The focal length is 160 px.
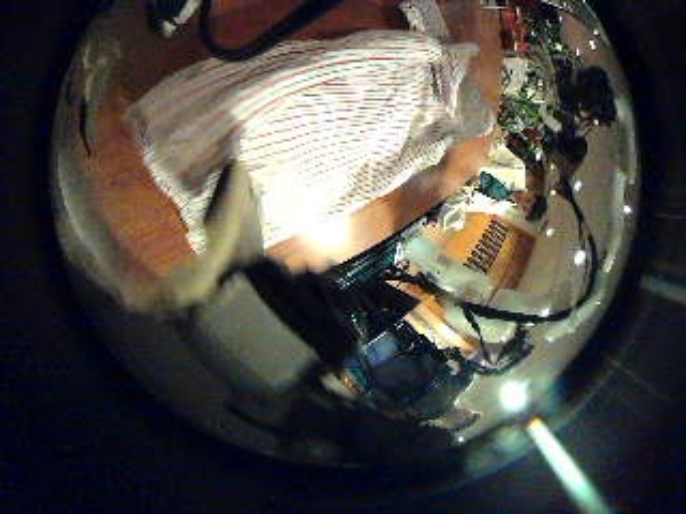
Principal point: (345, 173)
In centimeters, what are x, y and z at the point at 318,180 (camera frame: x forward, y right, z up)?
(15.3, -2.6, -0.7)

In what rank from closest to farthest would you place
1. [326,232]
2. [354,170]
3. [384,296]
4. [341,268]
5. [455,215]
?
[354,170]
[326,232]
[341,268]
[384,296]
[455,215]

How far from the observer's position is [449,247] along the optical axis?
13.450 feet

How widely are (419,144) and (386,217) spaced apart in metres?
0.14

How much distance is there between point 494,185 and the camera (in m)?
0.89

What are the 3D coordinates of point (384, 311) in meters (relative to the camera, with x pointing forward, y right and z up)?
(0.372, 0.115, -0.404)

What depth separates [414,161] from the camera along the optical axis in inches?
7.46

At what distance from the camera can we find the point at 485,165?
35.40 inches

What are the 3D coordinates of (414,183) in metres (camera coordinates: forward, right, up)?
(0.279, 0.125, -0.018)

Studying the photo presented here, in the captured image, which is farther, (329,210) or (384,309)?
(384,309)

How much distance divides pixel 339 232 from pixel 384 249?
288 millimetres

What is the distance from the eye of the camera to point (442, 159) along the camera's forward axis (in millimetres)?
313

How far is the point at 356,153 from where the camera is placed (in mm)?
162

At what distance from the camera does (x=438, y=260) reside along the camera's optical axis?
15.86 inches

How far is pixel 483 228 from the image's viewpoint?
13.212ft

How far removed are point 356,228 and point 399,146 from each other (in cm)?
13.2

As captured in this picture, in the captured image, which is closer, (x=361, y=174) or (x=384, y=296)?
(x=361, y=174)

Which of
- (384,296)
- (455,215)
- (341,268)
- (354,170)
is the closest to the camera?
(354,170)

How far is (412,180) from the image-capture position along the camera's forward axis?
272 mm

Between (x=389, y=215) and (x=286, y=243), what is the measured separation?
17.5 cm

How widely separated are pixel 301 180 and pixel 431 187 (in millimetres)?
297

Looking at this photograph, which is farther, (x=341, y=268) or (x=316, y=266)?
(x=341, y=268)

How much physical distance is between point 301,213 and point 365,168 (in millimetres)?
83
